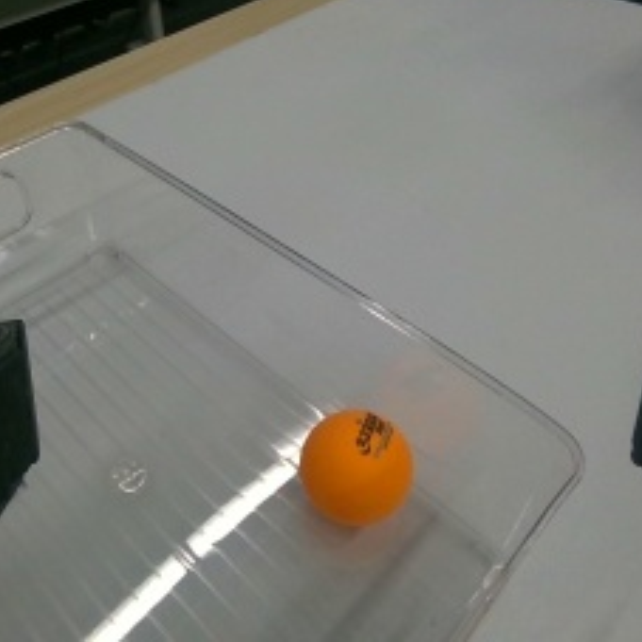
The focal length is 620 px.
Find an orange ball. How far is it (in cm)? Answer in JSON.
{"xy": [357, 453], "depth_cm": 20.5}
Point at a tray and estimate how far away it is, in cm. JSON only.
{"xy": [207, 343], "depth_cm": 29.7}
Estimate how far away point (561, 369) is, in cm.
28.4
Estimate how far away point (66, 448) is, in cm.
25.8
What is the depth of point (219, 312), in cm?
31.2
